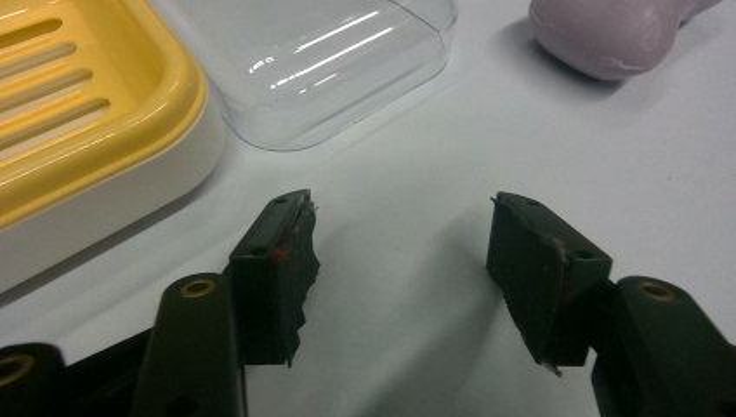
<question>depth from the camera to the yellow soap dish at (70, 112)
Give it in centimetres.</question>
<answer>From where the picture was taken, the yellow soap dish at (70, 112) is about 12.2 centimetres away.</answer>
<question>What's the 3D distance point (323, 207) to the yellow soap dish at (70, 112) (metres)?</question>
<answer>Measured in 3D, the distance from point (323, 207) to the yellow soap dish at (70, 112) is 0.090 metres.</answer>
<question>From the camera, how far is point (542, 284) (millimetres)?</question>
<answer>The z-distance from the camera to point (542, 284) is 72 millimetres.</answer>
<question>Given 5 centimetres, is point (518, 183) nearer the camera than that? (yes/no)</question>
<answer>No.</answer>
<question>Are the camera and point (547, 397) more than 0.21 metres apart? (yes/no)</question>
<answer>No.</answer>
